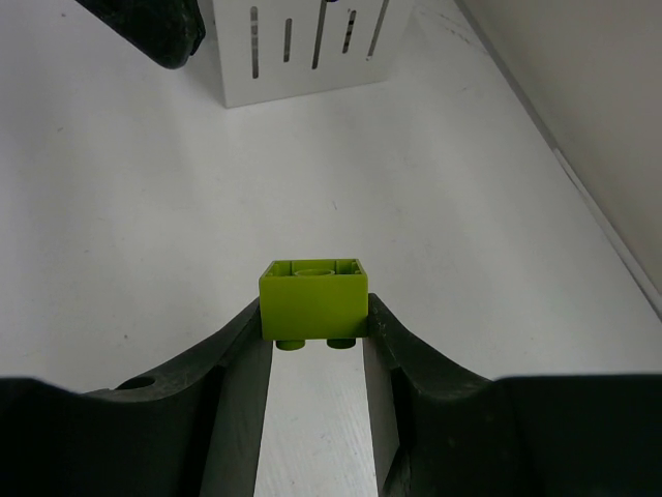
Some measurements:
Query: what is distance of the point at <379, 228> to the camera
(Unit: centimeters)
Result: 40.0 cm.
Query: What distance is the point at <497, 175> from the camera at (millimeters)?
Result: 447 mm.
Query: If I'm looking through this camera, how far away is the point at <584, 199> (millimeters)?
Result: 460 mm.
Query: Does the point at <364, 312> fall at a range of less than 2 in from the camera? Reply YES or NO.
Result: NO.
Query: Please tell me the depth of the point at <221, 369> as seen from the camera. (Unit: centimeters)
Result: 8.3 cm.
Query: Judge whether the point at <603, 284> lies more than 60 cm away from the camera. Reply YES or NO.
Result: NO.
